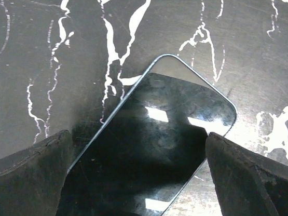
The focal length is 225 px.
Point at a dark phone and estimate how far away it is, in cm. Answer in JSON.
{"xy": [169, 116], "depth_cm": 15.7}
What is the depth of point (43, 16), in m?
0.15
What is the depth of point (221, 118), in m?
0.16
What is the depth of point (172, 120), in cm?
15.7
